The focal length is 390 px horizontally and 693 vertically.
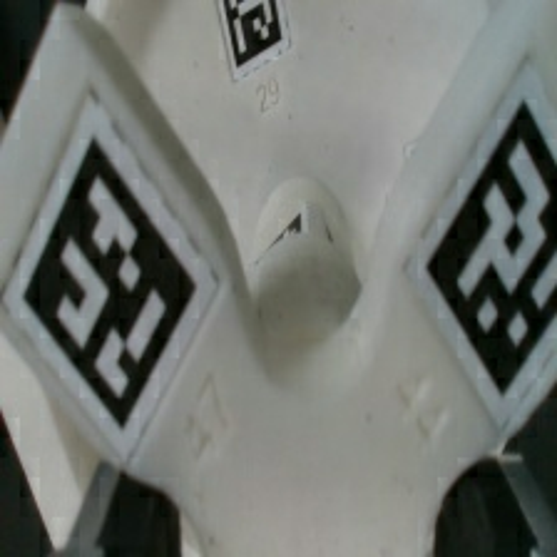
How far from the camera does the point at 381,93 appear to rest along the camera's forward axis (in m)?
0.164

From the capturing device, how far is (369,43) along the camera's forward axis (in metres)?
0.161

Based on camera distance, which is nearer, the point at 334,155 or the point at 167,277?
the point at 167,277

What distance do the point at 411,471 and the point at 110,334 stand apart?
0.053m

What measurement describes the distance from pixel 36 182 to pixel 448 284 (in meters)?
0.065

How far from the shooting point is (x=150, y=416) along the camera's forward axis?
6.7 cm

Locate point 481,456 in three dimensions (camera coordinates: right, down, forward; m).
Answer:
(0.035, 0.018, 0.069)

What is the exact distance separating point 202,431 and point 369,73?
0.124m

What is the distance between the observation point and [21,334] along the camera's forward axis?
6.5 cm

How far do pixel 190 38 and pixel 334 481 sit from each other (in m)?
0.128

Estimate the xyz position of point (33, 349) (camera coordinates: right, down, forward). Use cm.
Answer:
(-4.1, 0.7, 6.5)

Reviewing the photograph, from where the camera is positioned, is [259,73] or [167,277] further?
[259,73]

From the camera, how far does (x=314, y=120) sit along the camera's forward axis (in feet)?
0.548

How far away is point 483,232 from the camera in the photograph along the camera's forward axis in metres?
0.062

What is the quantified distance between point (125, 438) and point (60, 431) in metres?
0.129

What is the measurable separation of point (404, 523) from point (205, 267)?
0.144ft

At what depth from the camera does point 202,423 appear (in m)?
0.068

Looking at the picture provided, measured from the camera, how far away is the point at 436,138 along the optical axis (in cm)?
6.3

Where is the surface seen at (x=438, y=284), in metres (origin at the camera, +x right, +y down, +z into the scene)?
(0.025, 0.001, 0.064)

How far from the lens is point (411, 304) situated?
0.210 ft
